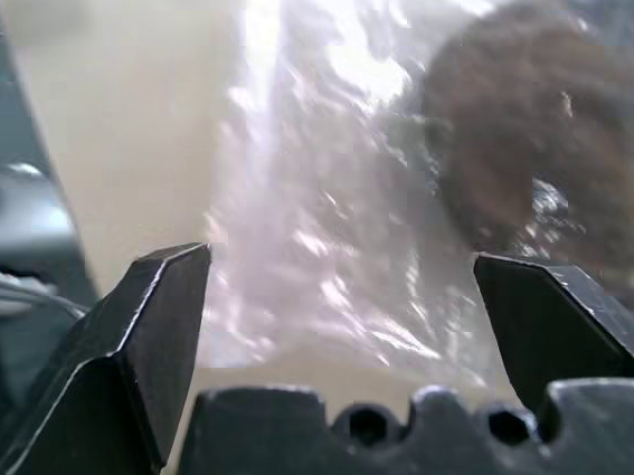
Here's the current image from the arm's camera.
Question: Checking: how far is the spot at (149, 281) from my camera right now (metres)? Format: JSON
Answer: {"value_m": 0.071}

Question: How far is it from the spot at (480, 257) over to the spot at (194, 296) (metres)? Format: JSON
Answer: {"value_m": 0.063}

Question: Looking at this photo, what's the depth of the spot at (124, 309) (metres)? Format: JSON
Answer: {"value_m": 0.064}

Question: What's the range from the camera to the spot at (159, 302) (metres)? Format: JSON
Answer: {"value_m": 0.070}

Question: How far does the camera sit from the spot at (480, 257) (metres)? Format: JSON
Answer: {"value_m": 0.100}

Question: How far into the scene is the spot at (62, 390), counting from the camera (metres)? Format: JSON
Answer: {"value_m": 0.052}

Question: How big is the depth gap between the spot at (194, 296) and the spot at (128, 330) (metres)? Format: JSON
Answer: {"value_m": 0.030}

